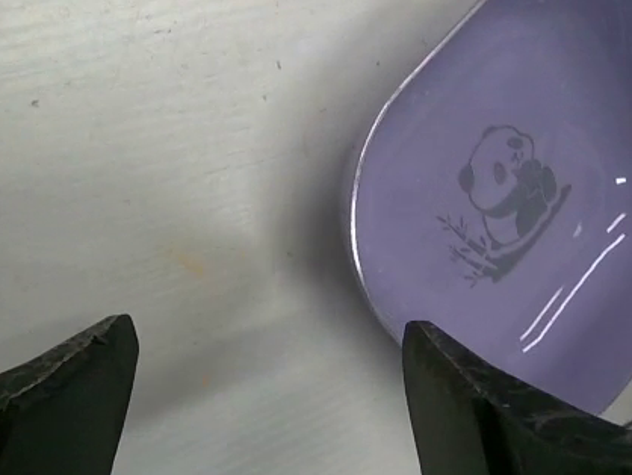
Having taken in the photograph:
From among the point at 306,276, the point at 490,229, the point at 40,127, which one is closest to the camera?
the point at 40,127

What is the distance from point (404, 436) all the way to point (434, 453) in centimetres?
11.2

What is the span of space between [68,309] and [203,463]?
0.068 meters

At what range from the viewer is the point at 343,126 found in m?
0.194

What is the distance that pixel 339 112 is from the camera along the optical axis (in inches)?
7.56

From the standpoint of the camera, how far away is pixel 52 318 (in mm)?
163

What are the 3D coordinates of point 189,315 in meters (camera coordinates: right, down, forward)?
(-0.039, 0.024, 0.180)

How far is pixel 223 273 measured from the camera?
183 millimetres

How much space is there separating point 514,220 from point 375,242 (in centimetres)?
6.1

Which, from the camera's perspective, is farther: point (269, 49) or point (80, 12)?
point (269, 49)

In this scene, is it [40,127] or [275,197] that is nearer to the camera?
[40,127]

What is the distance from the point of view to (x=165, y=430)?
182 mm

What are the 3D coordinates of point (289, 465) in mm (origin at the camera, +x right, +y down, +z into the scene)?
(-9, 80, 204)

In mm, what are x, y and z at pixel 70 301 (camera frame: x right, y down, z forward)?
(-70, 18, 164)

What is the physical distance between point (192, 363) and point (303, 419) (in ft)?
0.152

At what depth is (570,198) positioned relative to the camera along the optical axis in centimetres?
24.1

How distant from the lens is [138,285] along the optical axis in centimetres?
17.2

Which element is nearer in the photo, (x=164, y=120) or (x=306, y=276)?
(x=164, y=120)

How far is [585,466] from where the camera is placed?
58 mm

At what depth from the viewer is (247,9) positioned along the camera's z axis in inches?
6.88

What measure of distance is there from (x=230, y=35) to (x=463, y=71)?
0.273 feet

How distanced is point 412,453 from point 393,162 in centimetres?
11.1

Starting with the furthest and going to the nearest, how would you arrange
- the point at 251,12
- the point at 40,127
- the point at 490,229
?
the point at 490,229 → the point at 251,12 → the point at 40,127
